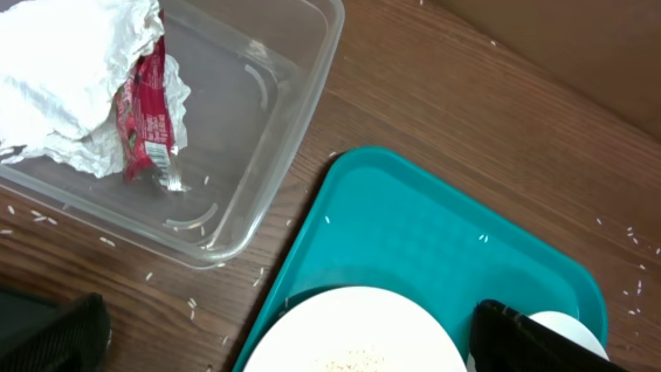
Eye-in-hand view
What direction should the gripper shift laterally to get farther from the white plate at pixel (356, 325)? left
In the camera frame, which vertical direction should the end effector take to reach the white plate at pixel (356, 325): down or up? down
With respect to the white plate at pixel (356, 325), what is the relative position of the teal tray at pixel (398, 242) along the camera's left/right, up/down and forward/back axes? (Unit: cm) right: 4.3, up: 5.7 and forward: 3.8
